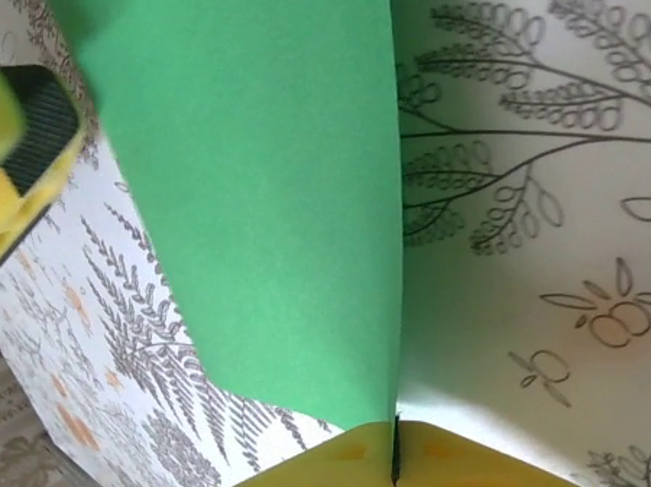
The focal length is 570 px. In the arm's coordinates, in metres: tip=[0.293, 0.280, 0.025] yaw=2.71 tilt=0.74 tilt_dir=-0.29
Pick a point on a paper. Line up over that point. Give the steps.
Paper: at (237, 148)
Going straight down, the gripper lands at: (448, 397)
Gap right in the image: about -0.046 m
Gap up in the image: about 0.038 m
Image right, in the arm's axes = (cos(yaw), sin(yaw)) = (cos(2.71), sin(2.71)) = (-0.908, 0.418)
Image up, in the arm's axes = (-sin(yaw), cos(yaw)) = (-0.418, -0.908)
Move = gap right * image right + gap up * image up = -0.046 * (-0.908, 0.418) + 0.038 * (-0.418, -0.908) = (0.026, -0.054) m
Goal = tip + move = (0.293, 0.280) + (0.026, -0.054) = (0.319, 0.226) m
Length of the move = sqrt(0.026^2 + (-0.054)^2) = 0.060 m
Lined up before the move (within 0.02 m)? 0.060 >= 0.02, so no
